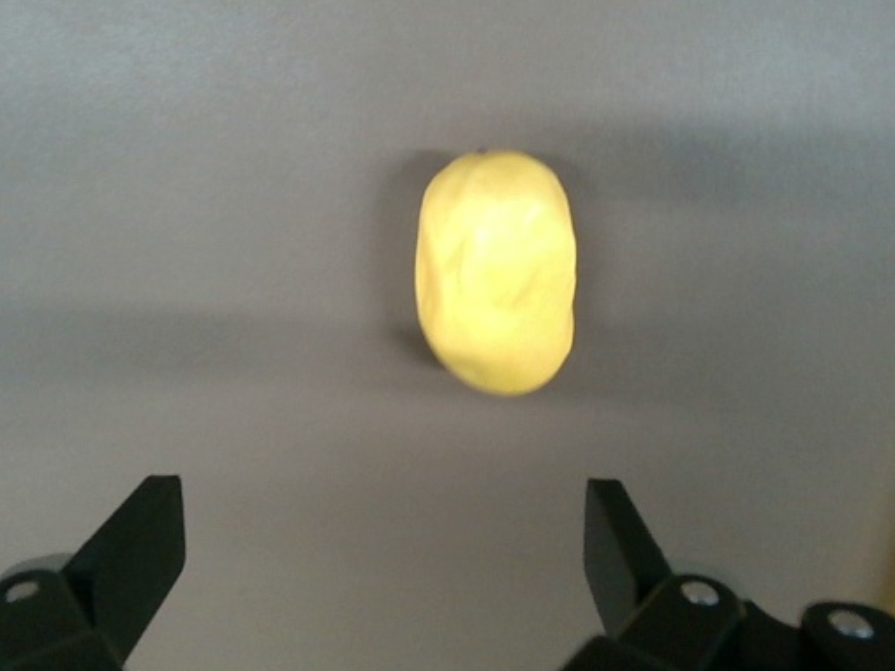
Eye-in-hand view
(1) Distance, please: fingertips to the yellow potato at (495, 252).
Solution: Around 8.9 centimetres to the yellow potato at (495, 252).
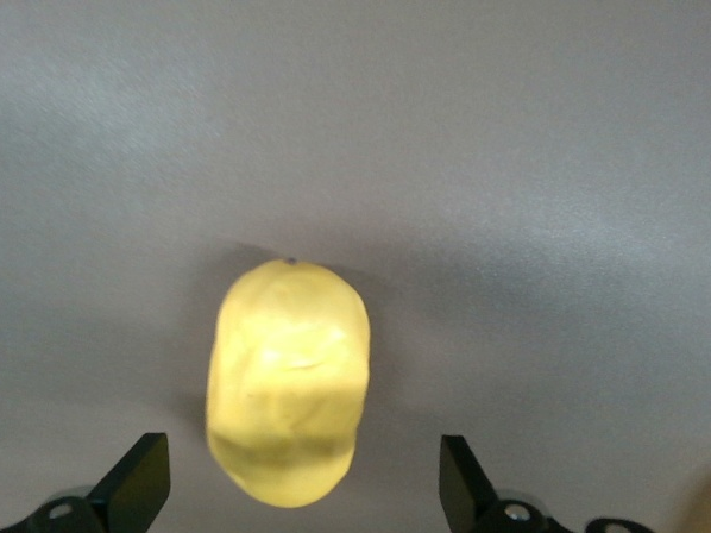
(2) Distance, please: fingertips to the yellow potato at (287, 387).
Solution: Around 4.3 centimetres to the yellow potato at (287, 387).
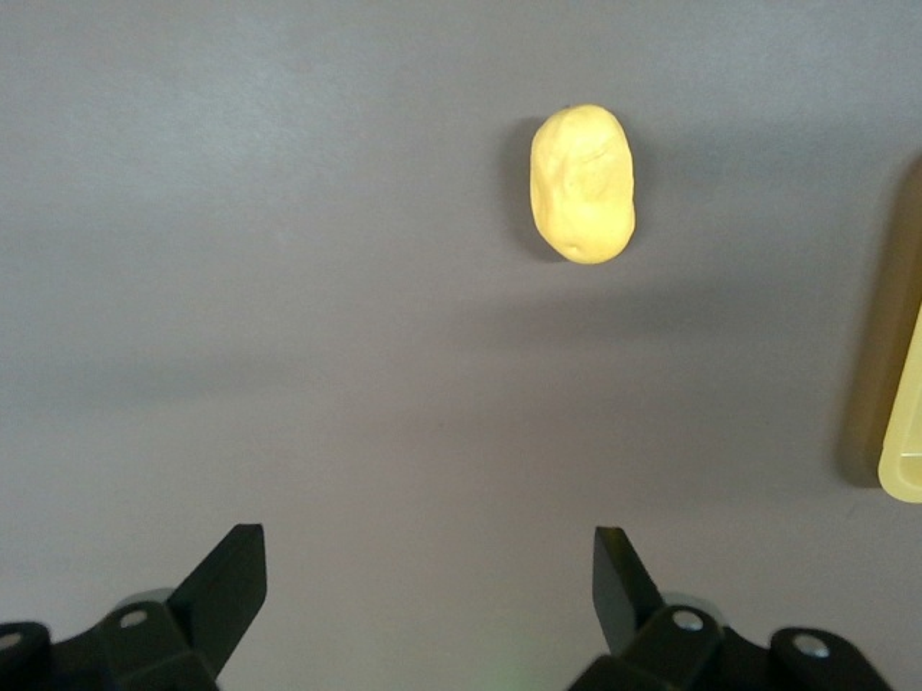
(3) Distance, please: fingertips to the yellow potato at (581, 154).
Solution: Around 22.3 centimetres to the yellow potato at (581, 154).
